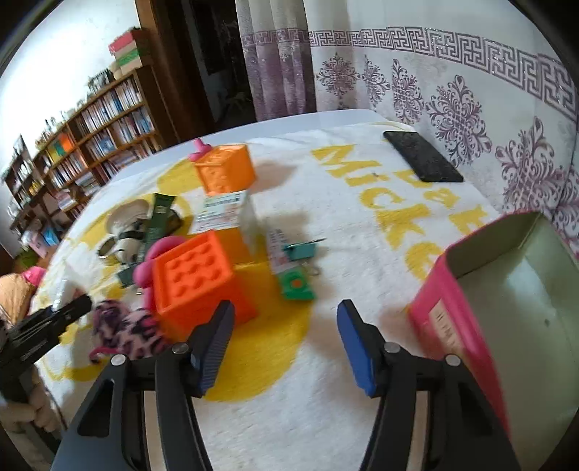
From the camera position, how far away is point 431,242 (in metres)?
0.17

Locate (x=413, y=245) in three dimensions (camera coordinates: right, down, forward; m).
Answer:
(0.116, -0.002, 0.175)

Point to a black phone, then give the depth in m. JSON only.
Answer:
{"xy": [422, 161], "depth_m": 0.260}

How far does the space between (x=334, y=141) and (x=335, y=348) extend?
12.66 inches

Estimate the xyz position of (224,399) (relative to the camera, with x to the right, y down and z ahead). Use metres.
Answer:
(-0.040, 0.100, 0.118)

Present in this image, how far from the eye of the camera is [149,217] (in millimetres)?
216

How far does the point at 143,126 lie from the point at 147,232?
1.59m

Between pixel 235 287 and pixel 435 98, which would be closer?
pixel 235 287

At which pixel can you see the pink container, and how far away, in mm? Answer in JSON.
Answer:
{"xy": [456, 326], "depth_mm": 82}

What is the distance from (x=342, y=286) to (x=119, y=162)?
198.4cm

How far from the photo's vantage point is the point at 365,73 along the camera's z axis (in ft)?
1.34

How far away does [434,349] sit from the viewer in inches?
4.00

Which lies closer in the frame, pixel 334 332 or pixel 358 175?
pixel 334 332

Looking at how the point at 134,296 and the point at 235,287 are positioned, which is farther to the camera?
the point at 134,296

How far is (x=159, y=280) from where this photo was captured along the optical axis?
0.13 meters

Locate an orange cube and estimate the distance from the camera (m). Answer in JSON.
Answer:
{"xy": [197, 281], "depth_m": 0.126}

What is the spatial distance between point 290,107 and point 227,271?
66.0cm

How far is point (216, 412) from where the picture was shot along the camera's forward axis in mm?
112

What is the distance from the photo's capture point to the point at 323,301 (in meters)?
0.16

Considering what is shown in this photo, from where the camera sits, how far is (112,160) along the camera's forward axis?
1.32m
